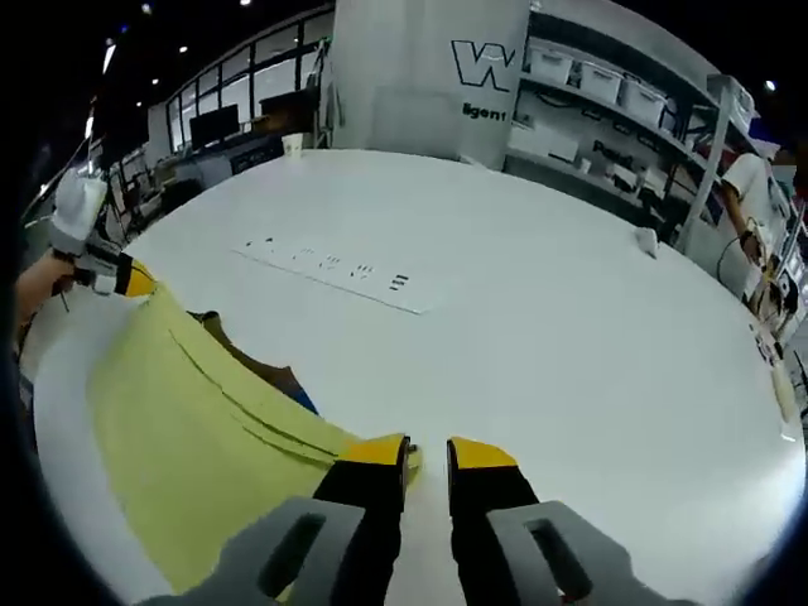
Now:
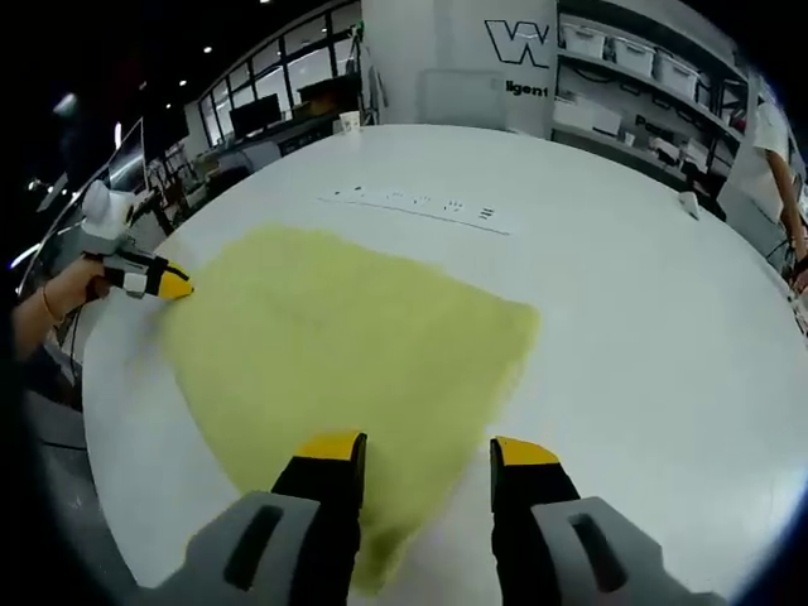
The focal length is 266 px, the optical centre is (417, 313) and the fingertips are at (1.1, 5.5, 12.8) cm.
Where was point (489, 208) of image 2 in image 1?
[403, 275]
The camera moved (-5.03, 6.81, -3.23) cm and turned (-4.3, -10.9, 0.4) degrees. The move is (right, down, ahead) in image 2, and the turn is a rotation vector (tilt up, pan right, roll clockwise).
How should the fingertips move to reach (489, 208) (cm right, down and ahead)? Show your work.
Same point in image 1: (403, 275)
Lens distortion: too large to triangulate
Estimated depth ~ 30.5 cm
Right of the camera ~ 9.0 cm
Down from the camera ~ -13.1 cm
Offset = (right, down, depth) - fingertips = (9.0, -13.1, 30.5) - (1.1, 5.5, 12.8) = (7.9, -18.6, 17.7) cm
If I closed now, would that point be between the fingertips? no
